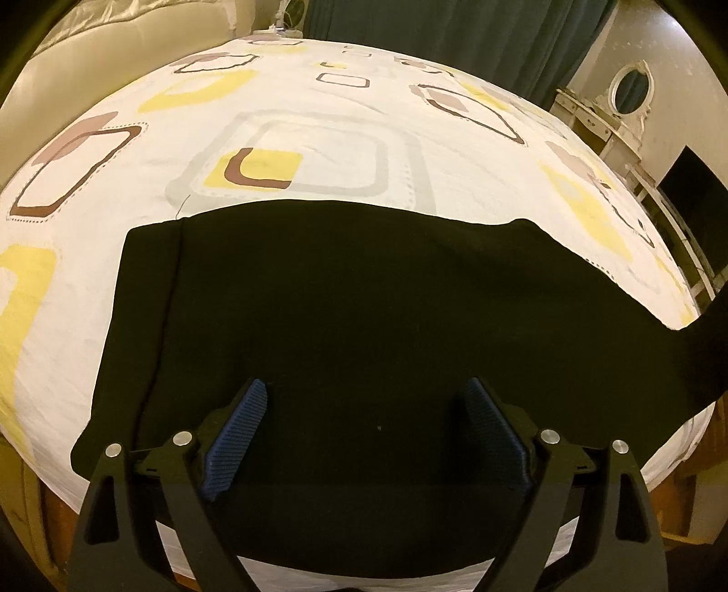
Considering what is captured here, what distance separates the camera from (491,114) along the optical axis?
54.4 centimetres

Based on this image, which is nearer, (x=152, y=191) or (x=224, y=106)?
(x=152, y=191)

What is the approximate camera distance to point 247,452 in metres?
0.093

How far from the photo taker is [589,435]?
0.120m

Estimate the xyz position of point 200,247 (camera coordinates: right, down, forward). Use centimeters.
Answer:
(-9.4, -3.3, 13.9)

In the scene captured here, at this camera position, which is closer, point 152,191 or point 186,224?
point 186,224

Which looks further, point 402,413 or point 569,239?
point 569,239

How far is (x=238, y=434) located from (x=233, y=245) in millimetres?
104

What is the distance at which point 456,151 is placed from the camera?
32.4 cm

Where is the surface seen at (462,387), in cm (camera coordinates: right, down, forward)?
(4.6, 3.8, 12.6)

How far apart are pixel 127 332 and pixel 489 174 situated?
39.2cm

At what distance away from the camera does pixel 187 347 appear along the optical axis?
11.2cm

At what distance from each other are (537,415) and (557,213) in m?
0.311

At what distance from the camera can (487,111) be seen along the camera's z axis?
551 millimetres

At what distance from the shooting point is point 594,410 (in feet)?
0.428

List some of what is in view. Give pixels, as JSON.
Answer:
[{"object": "oval mirror", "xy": [629, 89]}, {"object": "dark screen", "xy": [691, 200]}]

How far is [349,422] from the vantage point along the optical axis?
0.109m

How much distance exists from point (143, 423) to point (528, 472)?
14.3 cm
